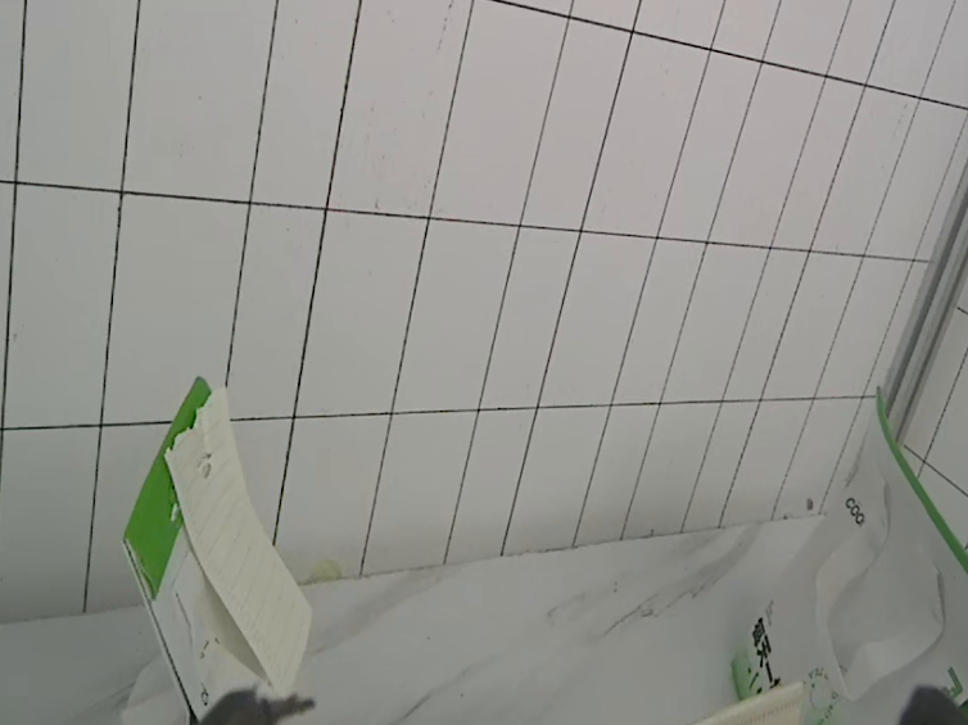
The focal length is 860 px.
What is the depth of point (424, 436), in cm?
72.8
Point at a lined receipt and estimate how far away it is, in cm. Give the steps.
Pixel: (252, 583)
Endpoints: (192, 427), (293, 688)
Apparent span = √((293 − 192)² + (688 − 427)²) = 280 px
Actual span ≈ 12.9 cm
Depth = focal length × actual span / apparent span = 860 × 12.9 / 280 = 39.6 cm
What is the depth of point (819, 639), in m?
0.616
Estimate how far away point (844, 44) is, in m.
0.784
